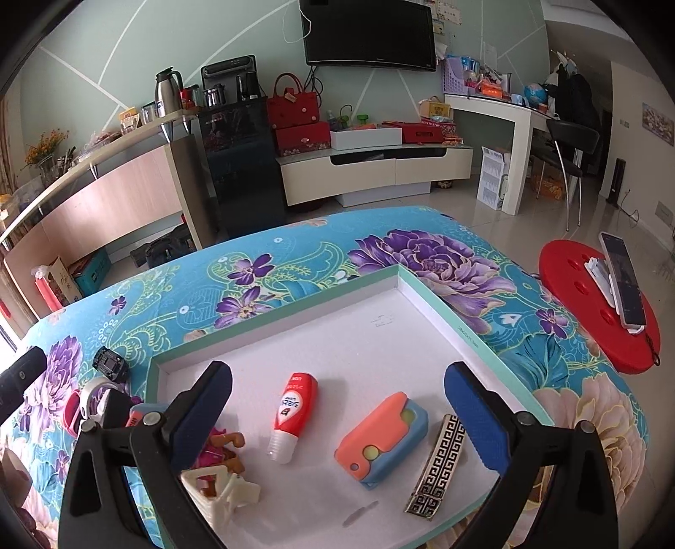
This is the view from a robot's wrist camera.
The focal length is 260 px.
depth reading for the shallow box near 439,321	0.238 m
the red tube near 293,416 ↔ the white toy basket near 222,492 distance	0.079 m
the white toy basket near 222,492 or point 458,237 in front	the white toy basket near 222,492
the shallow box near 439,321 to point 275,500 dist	0.214 m
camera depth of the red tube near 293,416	0.171 m
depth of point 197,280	0.337 m
